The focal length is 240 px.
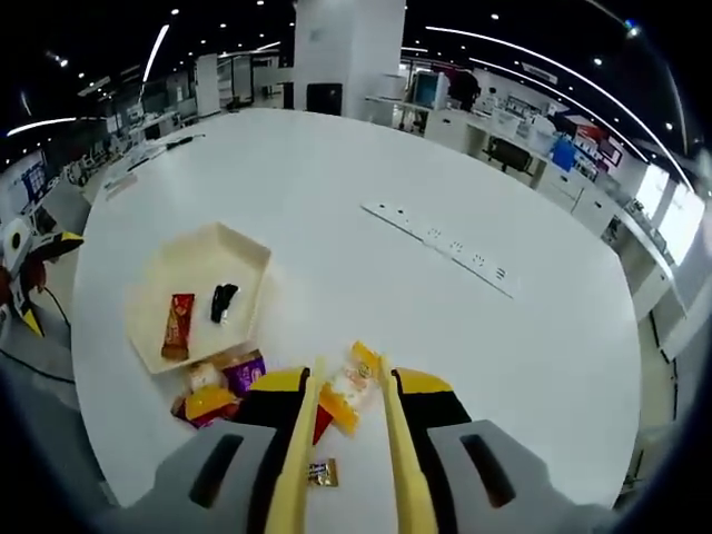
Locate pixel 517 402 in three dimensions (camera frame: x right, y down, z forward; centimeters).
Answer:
(18.2, 14.8, 18.0)

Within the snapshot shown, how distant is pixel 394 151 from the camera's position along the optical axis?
0.644 metres

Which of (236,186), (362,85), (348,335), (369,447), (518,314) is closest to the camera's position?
(369,447)

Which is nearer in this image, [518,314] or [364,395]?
[364,395]

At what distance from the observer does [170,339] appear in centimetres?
18.7

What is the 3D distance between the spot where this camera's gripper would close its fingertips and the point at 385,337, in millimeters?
114

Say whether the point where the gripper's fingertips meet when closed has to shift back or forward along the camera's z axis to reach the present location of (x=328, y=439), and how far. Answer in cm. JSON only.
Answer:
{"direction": "forward", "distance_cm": 3.4}

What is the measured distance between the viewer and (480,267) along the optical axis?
320mm

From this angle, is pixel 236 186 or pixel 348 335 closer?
pixel 348 335

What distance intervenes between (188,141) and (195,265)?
3.117 ft

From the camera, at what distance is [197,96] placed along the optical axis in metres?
3.650

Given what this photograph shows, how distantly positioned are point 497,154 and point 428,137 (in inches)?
46.94

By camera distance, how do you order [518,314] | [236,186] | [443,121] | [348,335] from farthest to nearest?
[443,121] > [236,186] > [518,314] > [348,335]

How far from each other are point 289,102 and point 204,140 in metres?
2.851

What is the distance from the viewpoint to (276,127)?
0.832m

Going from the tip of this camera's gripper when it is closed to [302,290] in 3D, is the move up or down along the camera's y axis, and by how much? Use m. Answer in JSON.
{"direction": "up", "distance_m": 0.028}

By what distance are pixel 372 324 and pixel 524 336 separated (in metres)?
0.206

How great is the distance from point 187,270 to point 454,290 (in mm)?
367

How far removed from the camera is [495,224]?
41.3 cm

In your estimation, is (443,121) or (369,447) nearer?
(369,447)

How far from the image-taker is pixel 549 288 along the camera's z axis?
0.299m

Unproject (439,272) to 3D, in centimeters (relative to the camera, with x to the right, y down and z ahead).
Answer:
(12.0, 0.5, 30.9)

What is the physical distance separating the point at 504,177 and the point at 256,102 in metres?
6.314

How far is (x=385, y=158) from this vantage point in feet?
1.951

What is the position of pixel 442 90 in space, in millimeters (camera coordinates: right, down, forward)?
(828, -1643, 1601)

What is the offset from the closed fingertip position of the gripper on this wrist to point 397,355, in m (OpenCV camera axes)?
(0.034, 0.033, 0.097)

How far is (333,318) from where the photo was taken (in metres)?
0.250
